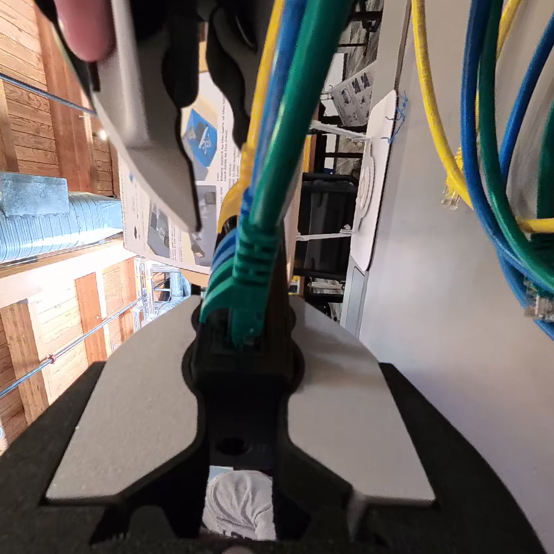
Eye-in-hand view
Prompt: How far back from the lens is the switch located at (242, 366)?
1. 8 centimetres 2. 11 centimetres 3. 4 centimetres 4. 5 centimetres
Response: 1

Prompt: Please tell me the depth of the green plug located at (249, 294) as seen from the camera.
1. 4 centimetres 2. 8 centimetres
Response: 2

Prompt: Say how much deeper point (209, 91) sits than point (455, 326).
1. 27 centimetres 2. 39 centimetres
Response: 1

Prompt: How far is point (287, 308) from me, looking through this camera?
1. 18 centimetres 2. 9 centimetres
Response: 2

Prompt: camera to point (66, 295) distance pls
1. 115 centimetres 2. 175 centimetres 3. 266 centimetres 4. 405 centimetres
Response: 4

